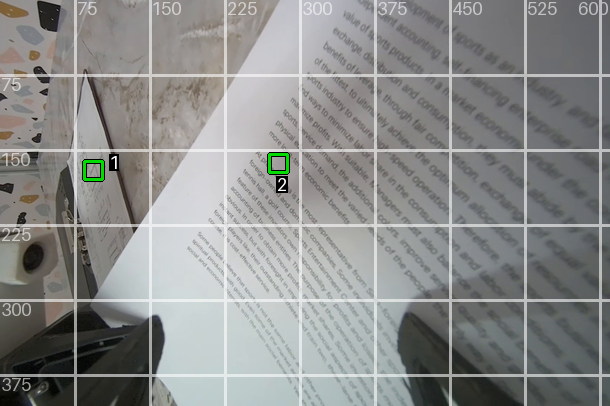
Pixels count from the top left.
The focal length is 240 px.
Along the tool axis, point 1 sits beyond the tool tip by 0.260 m.
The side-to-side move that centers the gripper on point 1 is 0.269 m to the left.
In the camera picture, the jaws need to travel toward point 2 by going up.
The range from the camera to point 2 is 0.127 m.
